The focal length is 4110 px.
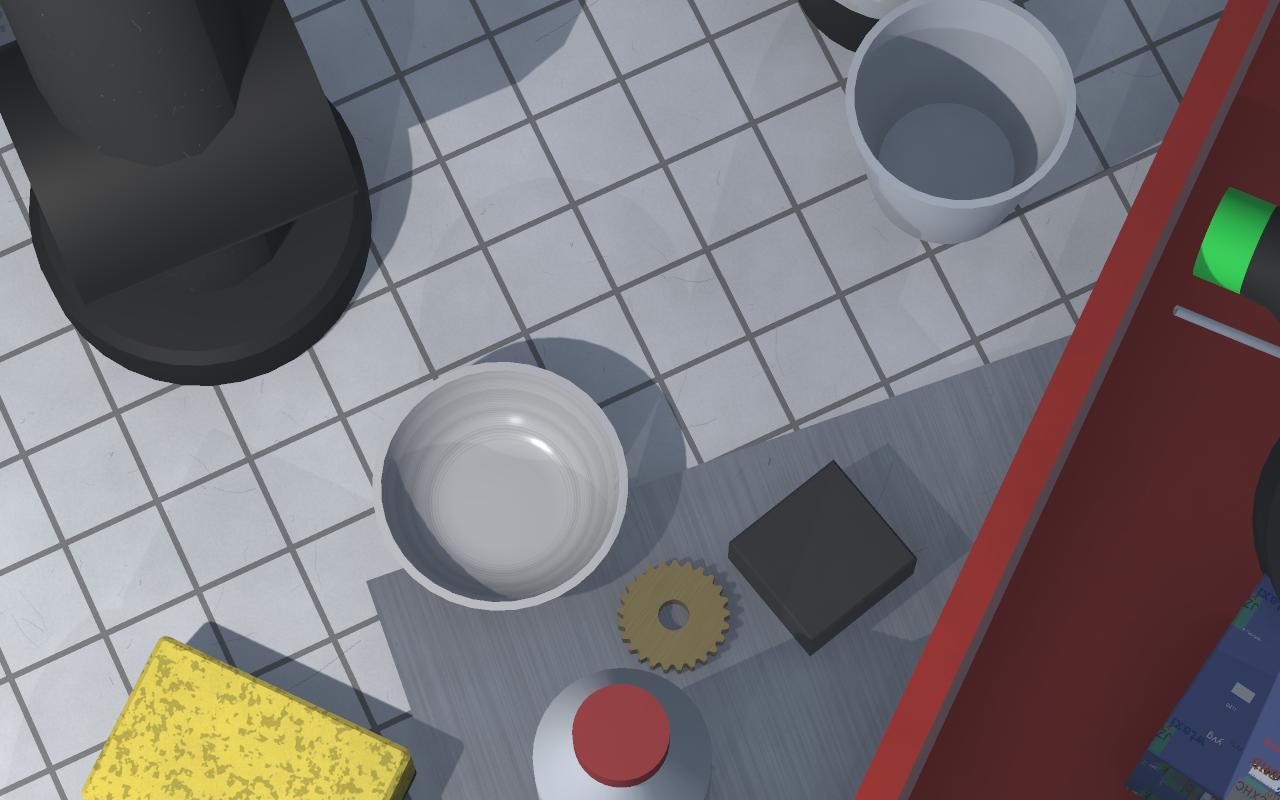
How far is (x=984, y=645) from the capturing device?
140.6cm

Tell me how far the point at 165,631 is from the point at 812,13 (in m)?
0.316

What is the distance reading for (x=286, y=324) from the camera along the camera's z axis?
4.606 ft

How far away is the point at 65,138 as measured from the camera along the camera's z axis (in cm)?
129.2

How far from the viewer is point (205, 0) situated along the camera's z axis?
125.1cm

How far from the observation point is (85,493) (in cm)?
142.5

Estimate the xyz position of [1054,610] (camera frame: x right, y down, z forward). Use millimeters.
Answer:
(142, 72, 1409)

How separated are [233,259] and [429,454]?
0.322 feet

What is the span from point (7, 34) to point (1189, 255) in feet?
2.805

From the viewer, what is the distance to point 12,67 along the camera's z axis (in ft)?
4.283

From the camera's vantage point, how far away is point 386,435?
4.584 ft

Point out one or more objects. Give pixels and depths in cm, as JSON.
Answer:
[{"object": "block", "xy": [821, 557], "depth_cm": 138.8}, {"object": "gear", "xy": [663, 594], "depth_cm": 140.4}]

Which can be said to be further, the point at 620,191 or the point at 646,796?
the point at 620,191

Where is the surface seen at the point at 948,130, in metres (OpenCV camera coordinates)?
(0.109, -0.095, 1.452)

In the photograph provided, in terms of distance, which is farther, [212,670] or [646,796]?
[212,670]

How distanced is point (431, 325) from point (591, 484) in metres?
0.084

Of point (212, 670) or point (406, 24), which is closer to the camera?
point (212, 670)

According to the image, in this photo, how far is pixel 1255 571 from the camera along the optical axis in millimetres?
1412
